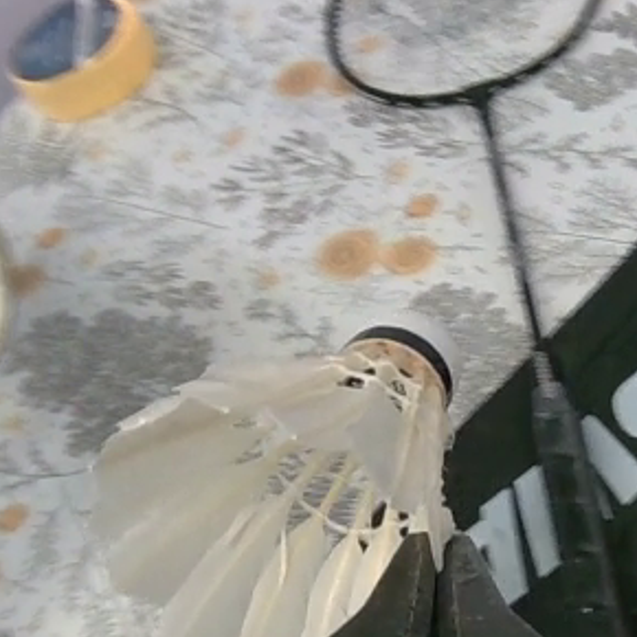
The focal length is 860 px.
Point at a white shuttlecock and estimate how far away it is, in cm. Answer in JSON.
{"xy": [262, 495], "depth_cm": 16.1}
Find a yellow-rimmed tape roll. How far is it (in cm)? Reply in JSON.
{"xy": [86, 56], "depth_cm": 63.5}
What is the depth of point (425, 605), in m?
0.109
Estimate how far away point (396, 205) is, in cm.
53.5
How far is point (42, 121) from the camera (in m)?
0.676
